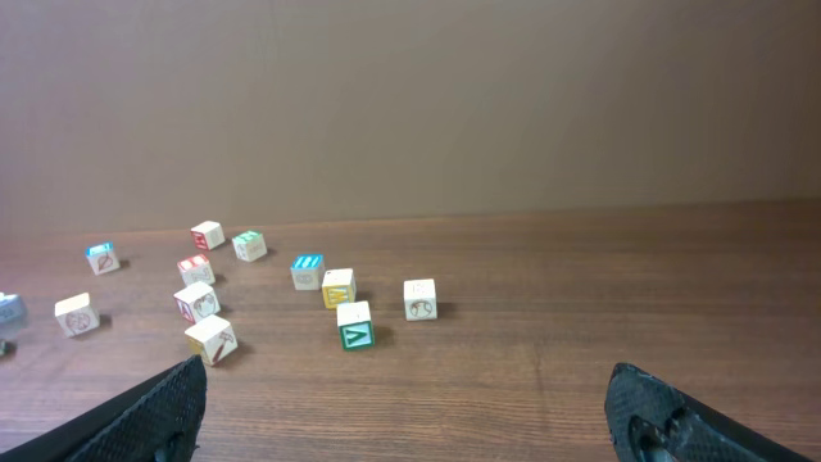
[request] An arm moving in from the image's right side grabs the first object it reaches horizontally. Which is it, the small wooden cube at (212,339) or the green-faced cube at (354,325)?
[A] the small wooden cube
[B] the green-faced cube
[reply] B
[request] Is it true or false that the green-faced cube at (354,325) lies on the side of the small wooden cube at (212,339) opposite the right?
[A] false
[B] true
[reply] A
